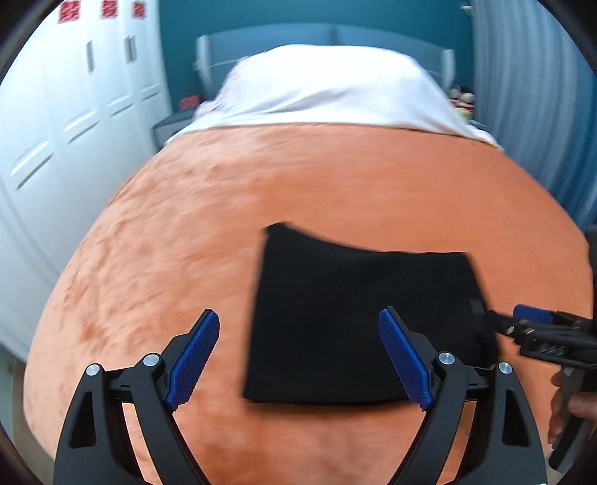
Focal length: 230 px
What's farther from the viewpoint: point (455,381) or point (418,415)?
point (418,415)
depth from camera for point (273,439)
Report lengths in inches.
7.2
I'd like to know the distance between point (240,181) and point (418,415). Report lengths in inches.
22.8
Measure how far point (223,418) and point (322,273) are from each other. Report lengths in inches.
8.9
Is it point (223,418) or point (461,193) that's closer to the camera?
point (223,418)
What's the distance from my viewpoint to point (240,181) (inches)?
21.4
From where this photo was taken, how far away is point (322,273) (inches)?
12.3
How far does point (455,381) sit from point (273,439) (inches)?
8.5
